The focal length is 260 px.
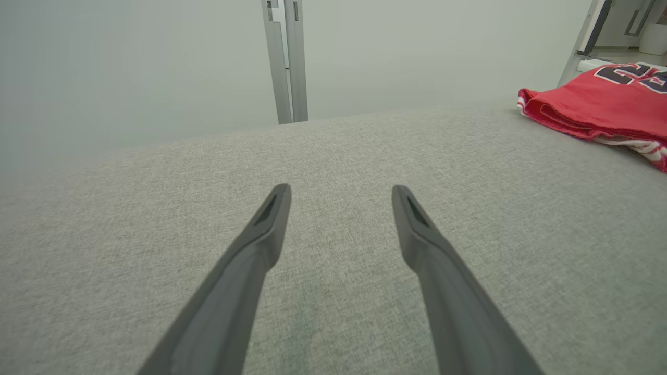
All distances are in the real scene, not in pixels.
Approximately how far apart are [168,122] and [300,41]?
13.70 inches

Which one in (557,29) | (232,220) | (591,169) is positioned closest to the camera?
(232,220)

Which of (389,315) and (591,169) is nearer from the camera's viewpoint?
(389,315)

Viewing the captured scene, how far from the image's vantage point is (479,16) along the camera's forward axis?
2.178ft

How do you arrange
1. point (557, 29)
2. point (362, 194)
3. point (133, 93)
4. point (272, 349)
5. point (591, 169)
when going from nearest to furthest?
point (272, 349) < point (362, 194) < point (591, 169) < point (133, 93) < point (557, 29)

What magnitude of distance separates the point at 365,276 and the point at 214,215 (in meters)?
0.112

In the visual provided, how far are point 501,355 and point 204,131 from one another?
0.660m

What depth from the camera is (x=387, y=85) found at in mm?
689

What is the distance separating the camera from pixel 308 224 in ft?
0.563

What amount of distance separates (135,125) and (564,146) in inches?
29.08

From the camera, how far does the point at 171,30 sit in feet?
1.564

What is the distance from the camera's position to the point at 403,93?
72.0 cm

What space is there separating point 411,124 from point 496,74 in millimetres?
682

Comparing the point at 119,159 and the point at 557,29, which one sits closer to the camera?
the point at 119,159

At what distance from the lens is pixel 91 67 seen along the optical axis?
464 millimetres

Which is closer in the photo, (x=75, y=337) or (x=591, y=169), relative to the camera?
(x=75, y=337)

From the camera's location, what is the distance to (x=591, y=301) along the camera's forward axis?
0.419ft

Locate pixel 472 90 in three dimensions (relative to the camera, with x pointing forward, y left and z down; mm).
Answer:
(797, -446, -277)

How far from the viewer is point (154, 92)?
0.523 m

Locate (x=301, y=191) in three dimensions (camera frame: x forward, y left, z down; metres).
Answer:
(0.200, 0.024, 0.010)

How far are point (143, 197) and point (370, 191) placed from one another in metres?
0.181

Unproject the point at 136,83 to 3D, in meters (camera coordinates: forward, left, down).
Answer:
(0.504, 0.397, -0.192)

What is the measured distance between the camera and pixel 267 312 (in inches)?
4.90
